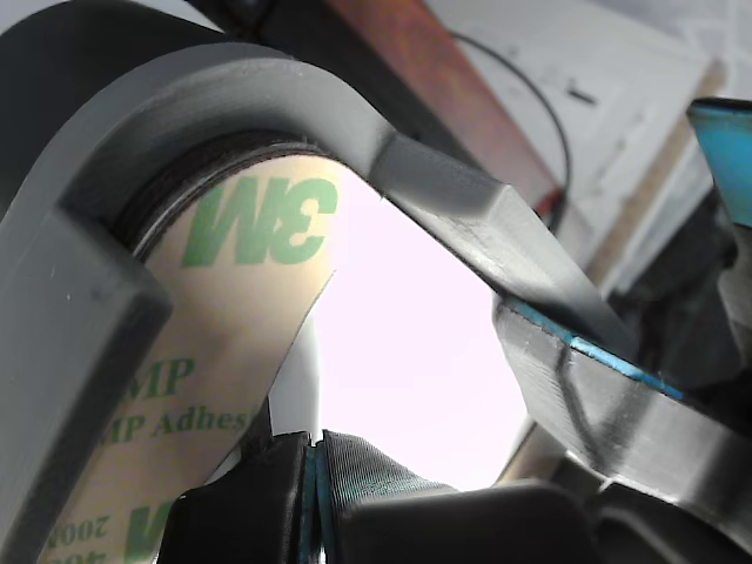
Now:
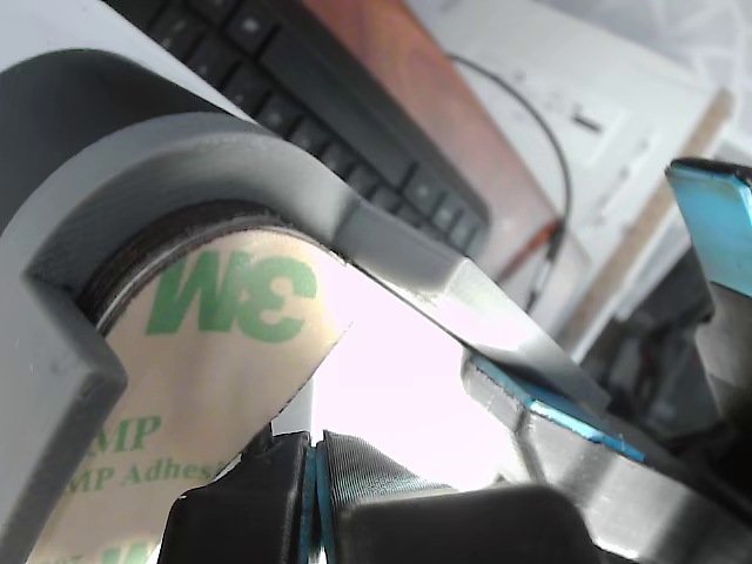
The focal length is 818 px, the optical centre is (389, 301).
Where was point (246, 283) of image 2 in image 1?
[281, 210]
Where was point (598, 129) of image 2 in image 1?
[593, 102]
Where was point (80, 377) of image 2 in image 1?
[125, 299]
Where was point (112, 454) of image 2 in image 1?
[143, 400]
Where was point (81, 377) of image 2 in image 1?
[126, 299]
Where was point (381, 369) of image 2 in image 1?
[416, 310]
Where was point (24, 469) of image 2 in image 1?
[57, 406]
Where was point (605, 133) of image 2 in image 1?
[601, 106]
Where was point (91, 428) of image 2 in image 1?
[135, 357]
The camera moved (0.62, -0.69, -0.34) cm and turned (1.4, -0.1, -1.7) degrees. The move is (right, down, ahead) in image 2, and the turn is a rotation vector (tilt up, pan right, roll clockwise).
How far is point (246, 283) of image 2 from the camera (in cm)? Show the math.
In image 1: (281, 210)
Lens distortion: small
With the camera's turn undone = (281, 210) rotated by (-1.4, 0.1, 1.7) degrees = (285, 227)
Parallax in y = 227 - 283 = -56 px
Pixels from centre = 227 - 301 = -74 px
Depth = (focal length × move down - pixels from centre × move ahead) / parallax = (818 × (-0.69) - (-74) × (-0.34)) / (-56) = (-564.42 - 25.16) / (-56) = -589.58 / (-56) = 10.5 cm
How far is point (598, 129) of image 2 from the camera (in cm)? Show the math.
In image 1: (593, 102)
Lens distortion: too large to triangulate
Depth ≈ 189.2 cm
